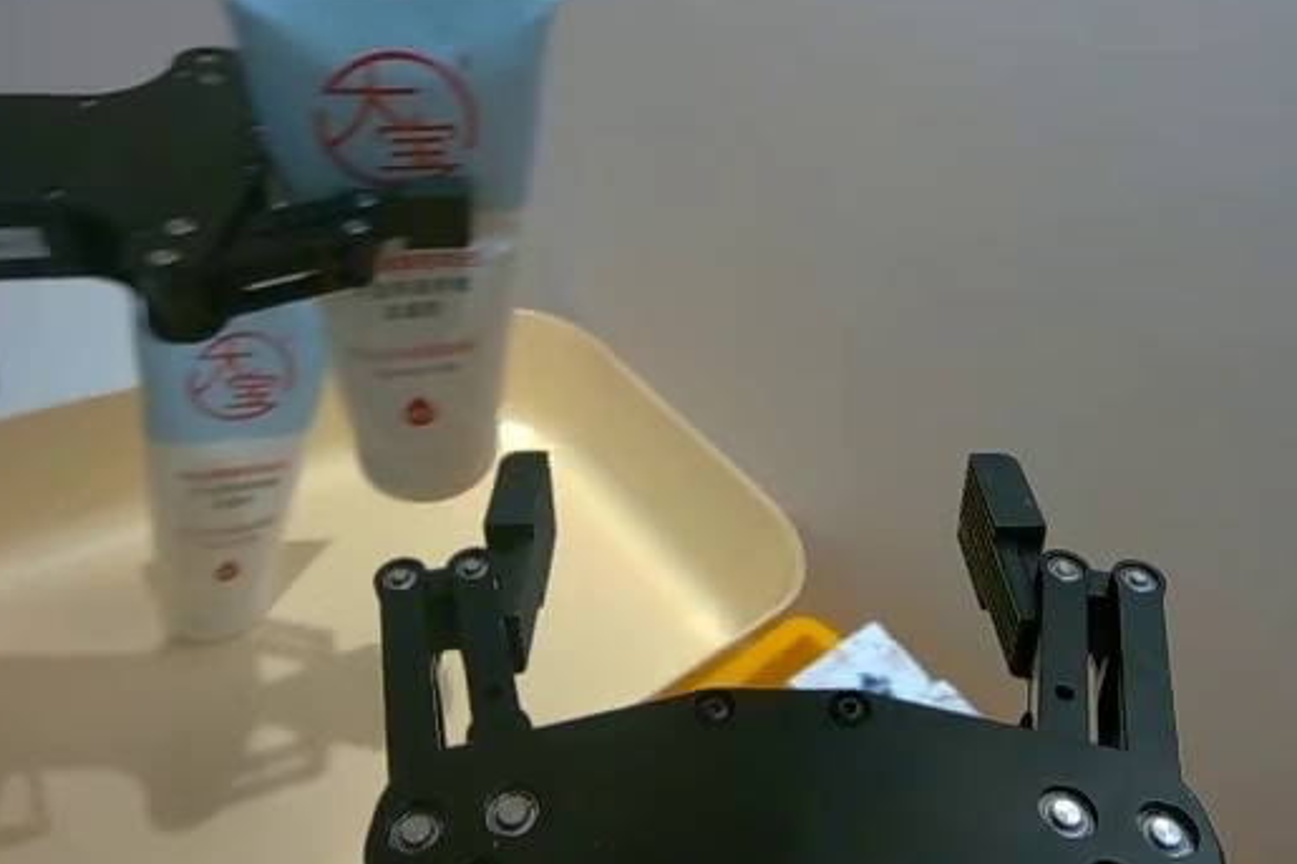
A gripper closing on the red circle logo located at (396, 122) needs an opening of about 1.5 in.
